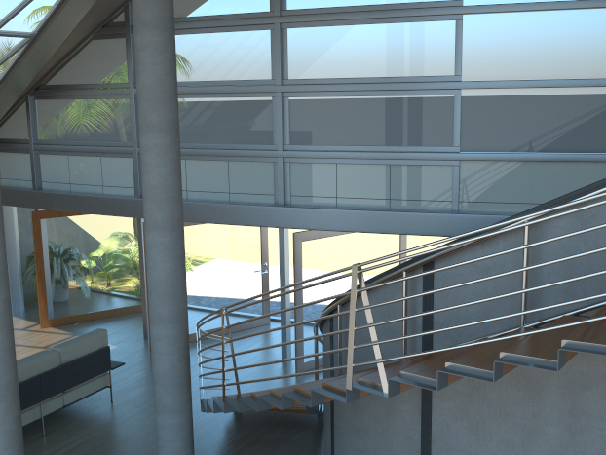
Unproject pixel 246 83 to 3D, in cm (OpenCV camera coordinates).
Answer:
(-78, -199, 1210)

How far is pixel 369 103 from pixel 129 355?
515 centimetres

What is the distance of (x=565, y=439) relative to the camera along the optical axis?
5852mm

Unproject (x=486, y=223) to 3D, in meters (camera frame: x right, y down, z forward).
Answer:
(2.28, -0.05, 10.75)

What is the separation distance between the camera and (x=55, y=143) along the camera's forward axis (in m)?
14.3

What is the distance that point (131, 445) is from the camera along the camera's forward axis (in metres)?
9.47

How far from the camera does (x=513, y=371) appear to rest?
6046mm

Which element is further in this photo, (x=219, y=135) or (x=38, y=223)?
(x=38, y=223)

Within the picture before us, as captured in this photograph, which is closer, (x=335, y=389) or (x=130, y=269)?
(x=335, y=389)

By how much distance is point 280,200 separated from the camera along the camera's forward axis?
1209 centimetres

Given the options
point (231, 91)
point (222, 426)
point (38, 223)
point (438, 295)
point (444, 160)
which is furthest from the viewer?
point (38, 223)

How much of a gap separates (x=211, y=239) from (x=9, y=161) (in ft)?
13.9

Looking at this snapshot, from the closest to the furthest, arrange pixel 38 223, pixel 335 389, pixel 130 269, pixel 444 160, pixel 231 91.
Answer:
pixel 335 389 → pixel 444 160 → pixel 231 91 → pixel 38 223 → pixel 130 269

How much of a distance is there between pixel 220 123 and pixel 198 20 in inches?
56.8

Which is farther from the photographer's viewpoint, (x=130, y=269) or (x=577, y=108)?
(x=130, y=269)

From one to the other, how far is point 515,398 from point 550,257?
1.07m

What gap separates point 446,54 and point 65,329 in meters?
7.69

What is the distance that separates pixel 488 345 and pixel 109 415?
6.36 meters

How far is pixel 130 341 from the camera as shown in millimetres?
13541

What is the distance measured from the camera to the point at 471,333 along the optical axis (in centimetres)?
628

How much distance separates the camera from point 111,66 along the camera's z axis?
13.3 meters

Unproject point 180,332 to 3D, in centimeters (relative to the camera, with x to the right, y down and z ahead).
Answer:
(-120, 103, 843)

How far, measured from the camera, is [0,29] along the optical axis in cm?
1172
